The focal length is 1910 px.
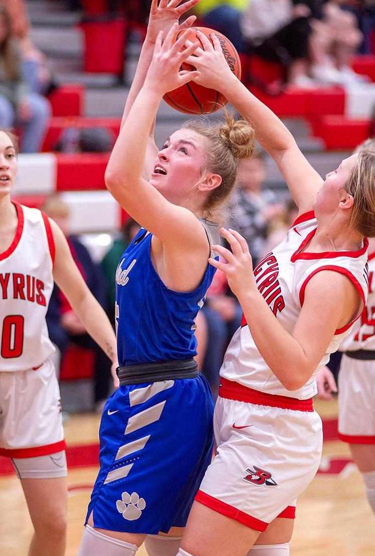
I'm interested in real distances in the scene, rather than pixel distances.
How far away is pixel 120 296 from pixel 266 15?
610 inches

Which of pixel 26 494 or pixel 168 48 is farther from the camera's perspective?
pixel 26 494

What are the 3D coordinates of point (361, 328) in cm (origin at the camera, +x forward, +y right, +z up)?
(743, 67, -20)

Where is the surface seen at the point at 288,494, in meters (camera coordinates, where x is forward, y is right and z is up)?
(5.21, 0.28, -0.59)

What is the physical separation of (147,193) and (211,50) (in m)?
0.86

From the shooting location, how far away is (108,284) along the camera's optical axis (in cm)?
1391

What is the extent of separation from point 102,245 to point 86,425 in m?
2.08

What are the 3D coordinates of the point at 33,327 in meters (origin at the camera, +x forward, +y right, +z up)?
(6.60, -0.53, -0.17)

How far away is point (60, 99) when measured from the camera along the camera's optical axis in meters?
17.9

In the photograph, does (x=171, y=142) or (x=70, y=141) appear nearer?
(x=171, y=142)

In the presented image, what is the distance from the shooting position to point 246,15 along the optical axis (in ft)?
67.8

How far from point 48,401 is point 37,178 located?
8.57 meters

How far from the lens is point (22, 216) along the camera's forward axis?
6.86 meters

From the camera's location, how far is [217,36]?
5.98m

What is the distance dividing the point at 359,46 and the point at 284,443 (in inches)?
724

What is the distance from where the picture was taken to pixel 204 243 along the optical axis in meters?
5.25

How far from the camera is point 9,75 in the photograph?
15.4m

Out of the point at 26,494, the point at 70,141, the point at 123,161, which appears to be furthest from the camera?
the point at 70,141

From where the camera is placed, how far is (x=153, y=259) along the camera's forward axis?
534cm

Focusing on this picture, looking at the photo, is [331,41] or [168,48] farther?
[331,41]

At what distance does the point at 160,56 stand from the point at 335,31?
54.4ft

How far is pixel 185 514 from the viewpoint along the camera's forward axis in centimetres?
543

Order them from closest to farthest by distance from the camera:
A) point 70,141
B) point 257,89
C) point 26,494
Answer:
point 26,494
point 70,141
point 257,89
